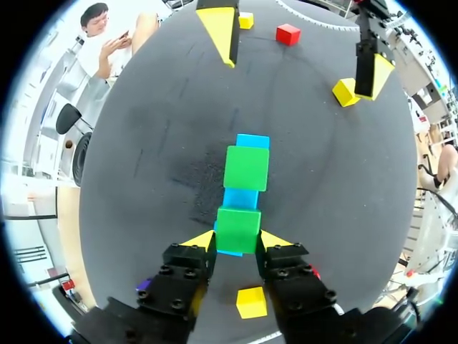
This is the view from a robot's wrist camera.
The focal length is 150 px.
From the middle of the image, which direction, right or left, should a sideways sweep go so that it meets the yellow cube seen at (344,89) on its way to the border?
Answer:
right
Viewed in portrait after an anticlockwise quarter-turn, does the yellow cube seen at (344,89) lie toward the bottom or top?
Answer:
top
